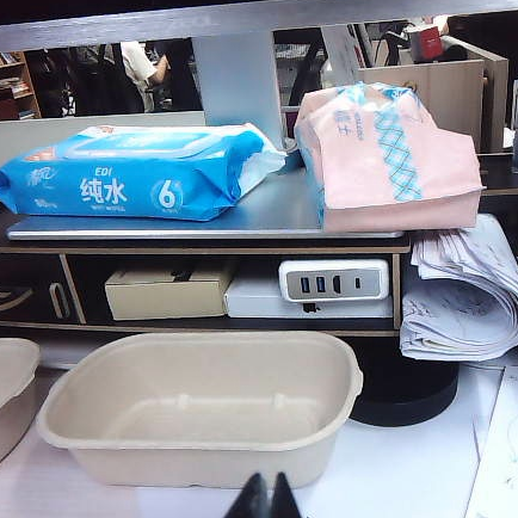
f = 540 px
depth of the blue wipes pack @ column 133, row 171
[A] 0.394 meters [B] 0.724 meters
A
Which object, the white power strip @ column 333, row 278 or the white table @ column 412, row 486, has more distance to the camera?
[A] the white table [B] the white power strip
B
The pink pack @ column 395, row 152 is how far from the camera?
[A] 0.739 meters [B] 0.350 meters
B
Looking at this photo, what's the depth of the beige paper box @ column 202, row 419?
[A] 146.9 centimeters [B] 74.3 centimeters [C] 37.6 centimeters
C
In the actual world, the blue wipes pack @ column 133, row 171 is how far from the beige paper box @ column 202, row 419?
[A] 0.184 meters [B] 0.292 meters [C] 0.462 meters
A
